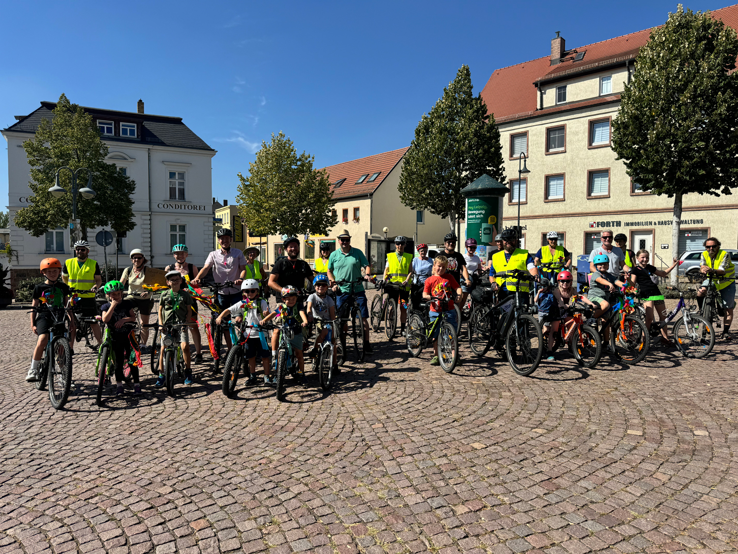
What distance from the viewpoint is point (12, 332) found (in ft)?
39.1

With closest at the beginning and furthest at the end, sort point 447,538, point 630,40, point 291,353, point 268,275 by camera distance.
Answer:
1. point 447,538
2. point 291,353
3. point 268,275
4. point 630,40

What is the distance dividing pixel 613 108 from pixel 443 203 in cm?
1234

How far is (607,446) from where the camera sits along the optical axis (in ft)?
14.1

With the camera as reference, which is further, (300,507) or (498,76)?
(498,76)

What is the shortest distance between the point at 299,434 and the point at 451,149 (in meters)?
23.8

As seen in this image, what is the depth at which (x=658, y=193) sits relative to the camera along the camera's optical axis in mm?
19719

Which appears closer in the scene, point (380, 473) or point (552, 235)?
point (380, 473)

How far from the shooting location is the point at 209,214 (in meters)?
36.9

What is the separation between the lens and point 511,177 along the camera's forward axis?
112 ft

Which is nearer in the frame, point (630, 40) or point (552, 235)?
point (552, 235)

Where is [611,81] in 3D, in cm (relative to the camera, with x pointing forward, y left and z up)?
(3000, -1485, 1200)

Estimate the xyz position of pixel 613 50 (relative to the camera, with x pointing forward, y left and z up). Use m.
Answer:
(32.28, -16.11, 14.89)

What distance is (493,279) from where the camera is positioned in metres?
8.20

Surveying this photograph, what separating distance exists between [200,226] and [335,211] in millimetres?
10268

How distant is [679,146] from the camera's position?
18484mm

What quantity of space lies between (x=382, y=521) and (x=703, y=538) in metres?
1.93

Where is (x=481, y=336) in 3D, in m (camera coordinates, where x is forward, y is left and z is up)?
(8.33, -1.91, -1.00)

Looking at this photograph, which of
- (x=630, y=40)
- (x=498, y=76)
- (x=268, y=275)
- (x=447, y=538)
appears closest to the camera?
(x=447, y=538)

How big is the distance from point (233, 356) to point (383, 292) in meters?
4.85

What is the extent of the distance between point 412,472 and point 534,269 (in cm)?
442

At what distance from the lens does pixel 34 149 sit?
25.1m

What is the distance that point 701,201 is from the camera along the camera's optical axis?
2705 cm
